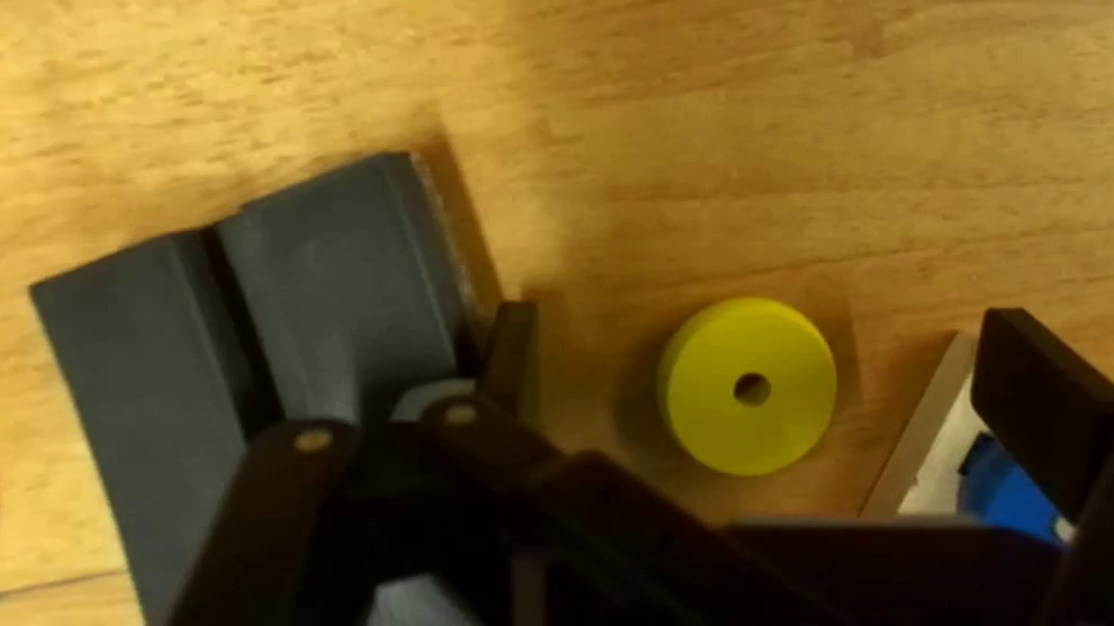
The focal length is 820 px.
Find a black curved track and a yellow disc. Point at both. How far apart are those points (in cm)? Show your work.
Black curved track: pixel (332, 299), depth ≈ 14.5 cm
Yellow disc: pixel (745, 386), depth ≈ 17.6 cm
Gap in the image plane ≈ 8.1 cm
Depth gap = 17.6 - 14.5 = 3.1 cm
Straight-line distance = √(gap in the image plane² + depth gap²) = √(8.1² + 3.1²) = 8.7 cm
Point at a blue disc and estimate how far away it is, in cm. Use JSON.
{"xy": [1005, 496], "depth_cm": 16.2}
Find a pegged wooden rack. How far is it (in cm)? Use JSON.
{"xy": [938, 482], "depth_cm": 17.1}
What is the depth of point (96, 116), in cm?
15.8
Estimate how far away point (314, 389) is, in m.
0.147
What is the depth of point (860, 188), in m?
0.175
